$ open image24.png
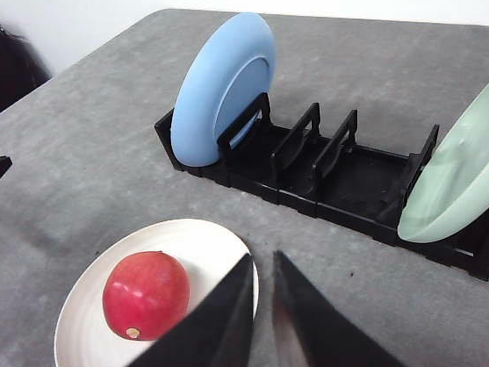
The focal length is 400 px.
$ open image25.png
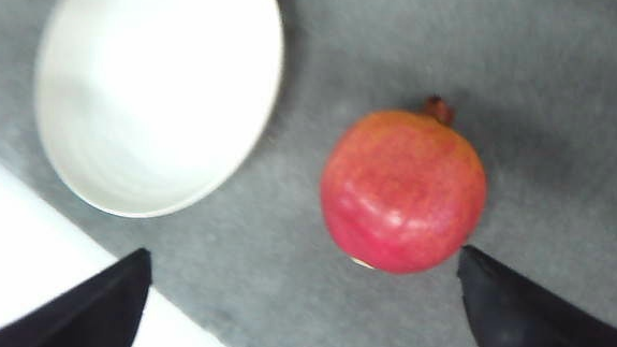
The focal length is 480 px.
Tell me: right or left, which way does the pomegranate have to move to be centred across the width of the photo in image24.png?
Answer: right
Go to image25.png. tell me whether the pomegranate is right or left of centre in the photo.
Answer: right
